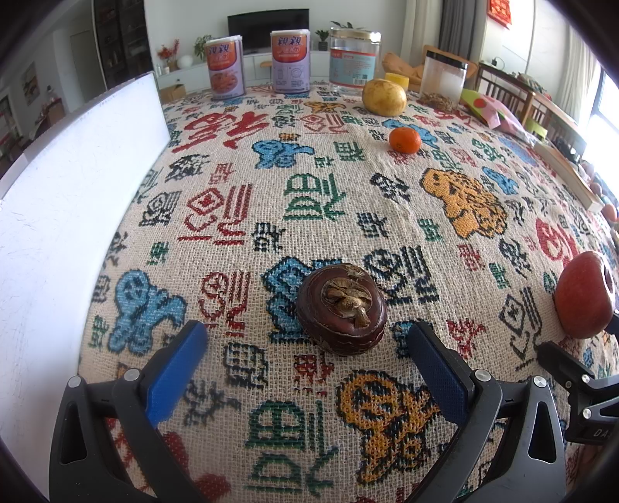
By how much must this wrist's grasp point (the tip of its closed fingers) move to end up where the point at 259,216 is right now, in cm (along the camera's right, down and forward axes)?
(-3.1, -6.1, 2.8)

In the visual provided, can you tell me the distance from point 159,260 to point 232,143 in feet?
0.500

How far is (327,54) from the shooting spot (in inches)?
73.13

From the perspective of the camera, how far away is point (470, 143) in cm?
25.9

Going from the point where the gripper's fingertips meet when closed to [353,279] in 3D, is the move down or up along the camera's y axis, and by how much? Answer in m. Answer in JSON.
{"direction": "up", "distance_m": 0.024}

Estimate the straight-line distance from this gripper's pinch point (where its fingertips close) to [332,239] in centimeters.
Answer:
5.0

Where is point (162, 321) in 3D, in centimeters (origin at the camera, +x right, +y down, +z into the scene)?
(-8.0, 3.6, 11.2)

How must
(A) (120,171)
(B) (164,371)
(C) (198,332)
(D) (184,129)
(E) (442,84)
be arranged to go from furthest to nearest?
(E) (442,84) > (D) (184,129) > (A) (120,171) > (C) (198,332) > (B) (164,371)

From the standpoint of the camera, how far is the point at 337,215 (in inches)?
6.28

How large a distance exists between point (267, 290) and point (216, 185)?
10.9cm

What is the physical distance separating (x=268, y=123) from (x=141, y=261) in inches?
8.49

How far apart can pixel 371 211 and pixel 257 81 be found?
106.34 inches

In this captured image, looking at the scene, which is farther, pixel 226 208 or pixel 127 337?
pixel 226 208

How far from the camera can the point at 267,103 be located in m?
0.307

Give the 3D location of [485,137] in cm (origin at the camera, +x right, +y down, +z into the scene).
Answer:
(30.9, -20.4, 28.8)

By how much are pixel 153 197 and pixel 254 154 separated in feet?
0.334

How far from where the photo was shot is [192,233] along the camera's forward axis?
0.492 ft

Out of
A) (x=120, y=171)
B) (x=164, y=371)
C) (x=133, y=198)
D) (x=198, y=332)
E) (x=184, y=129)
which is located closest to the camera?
(x=164, y=371)

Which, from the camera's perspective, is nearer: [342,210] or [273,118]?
[342,210]

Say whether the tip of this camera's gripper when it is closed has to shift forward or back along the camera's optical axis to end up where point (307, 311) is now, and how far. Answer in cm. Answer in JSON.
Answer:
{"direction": "back", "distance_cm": 3.1}

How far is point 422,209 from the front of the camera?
163 millimetres

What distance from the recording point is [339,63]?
300 millimetres

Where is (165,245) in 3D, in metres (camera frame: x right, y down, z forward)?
(-0.097, -0.008, 0.144)

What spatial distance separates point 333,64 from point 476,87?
2.259 m

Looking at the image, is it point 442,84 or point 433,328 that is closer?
point 433,328

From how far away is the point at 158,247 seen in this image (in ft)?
0.470

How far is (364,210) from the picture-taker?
16.3cm
